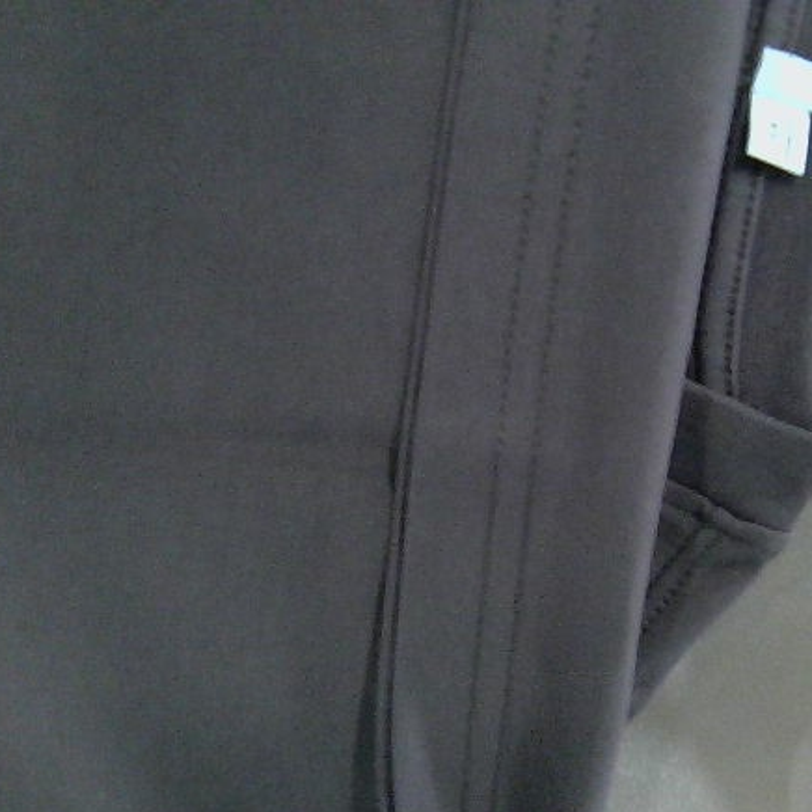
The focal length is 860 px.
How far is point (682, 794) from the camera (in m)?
0.163
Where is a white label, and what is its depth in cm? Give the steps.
Position in the image: (790, 107)
Opposite edges: (767, 165), (798, 57)
Apparent span = sqrt((798 - 767)^2 + (165 - 57)^2) = 112 px
True span: about 1.9 cm
Depth = focal length * true span / apparent span = 860 * 1.9 / 112 = 14.6 cm
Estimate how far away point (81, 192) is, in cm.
14.1
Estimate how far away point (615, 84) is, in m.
0.143
